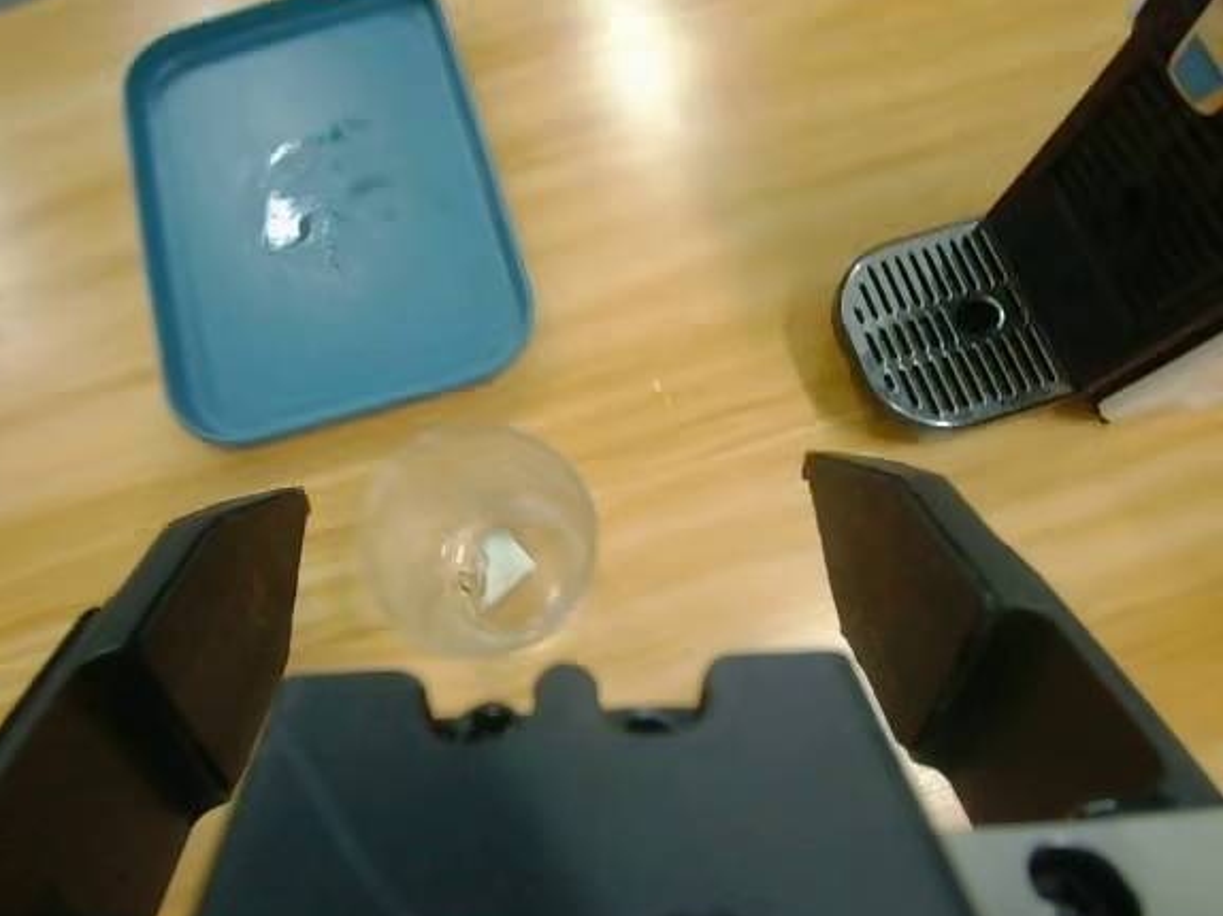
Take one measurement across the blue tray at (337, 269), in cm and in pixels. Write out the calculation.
Real size: about 17.2 cm
Edges: (146, 253), (489, 160)
Size in the image = sqrt((489 - 146)^2 + (253 - 160)^2) = 355 px
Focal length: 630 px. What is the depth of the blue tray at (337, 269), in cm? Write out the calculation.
Distance = focal length * real size / size in the image = 630 * 17.2 / 355 = 30.5 cm
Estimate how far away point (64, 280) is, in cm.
31.2
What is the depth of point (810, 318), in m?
0.286
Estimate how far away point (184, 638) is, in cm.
7.8
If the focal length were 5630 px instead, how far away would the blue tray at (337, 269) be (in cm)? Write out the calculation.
Distance = focal length * real size / size in the image = 5630 * 17.2 / 355 = 272.8 cm
